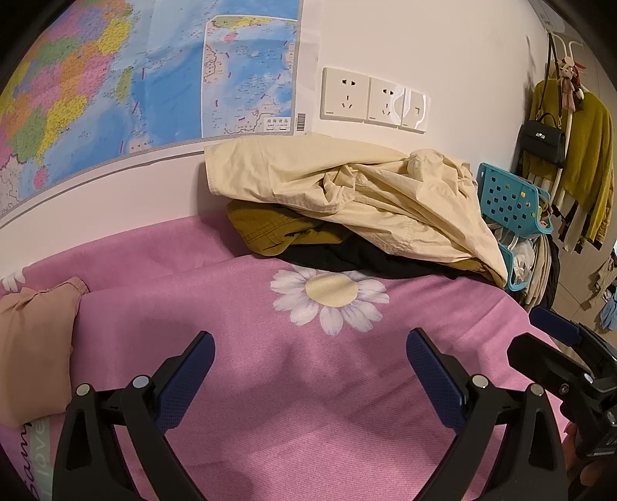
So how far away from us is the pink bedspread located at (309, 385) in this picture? 19.8 cm
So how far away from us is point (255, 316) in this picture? 26.0 cm
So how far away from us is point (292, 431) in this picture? 16.1 cm
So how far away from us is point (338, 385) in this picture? 19.9 cm
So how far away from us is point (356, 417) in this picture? 17.3 cm
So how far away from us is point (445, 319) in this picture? 26.5 cm
